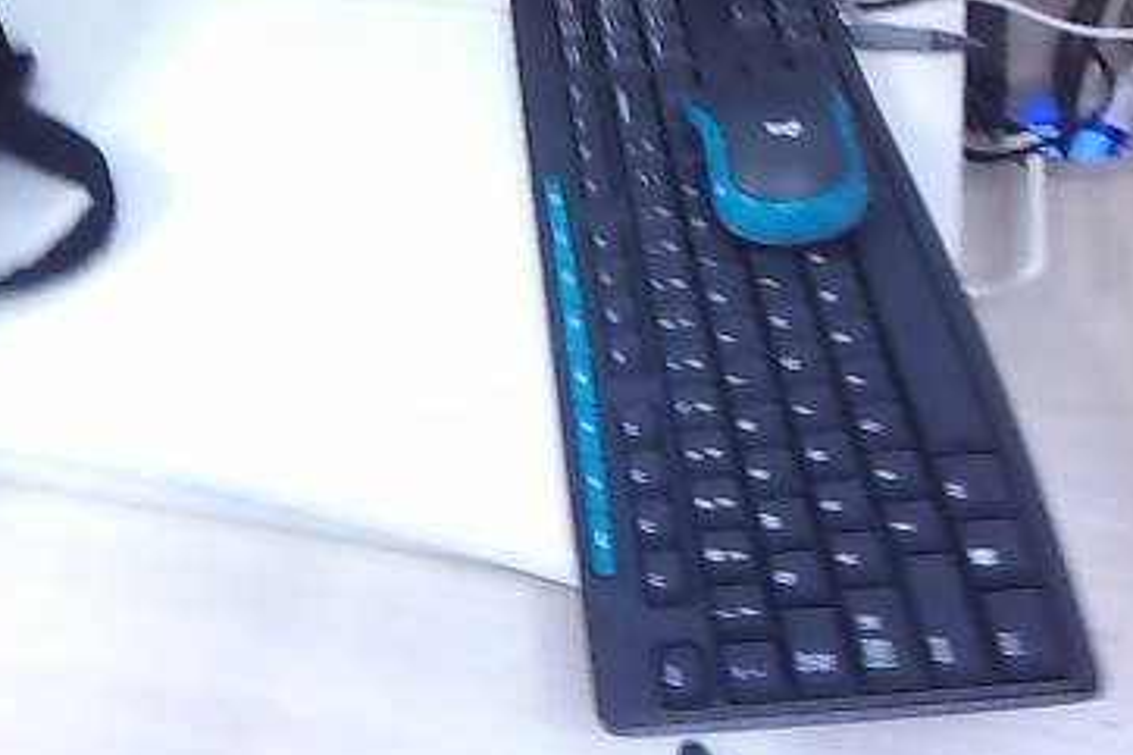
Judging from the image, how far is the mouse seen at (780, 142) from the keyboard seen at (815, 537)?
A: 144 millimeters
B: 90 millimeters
A
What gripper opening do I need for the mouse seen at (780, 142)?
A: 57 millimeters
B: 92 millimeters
A
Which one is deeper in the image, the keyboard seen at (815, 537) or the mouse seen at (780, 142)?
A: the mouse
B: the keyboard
A
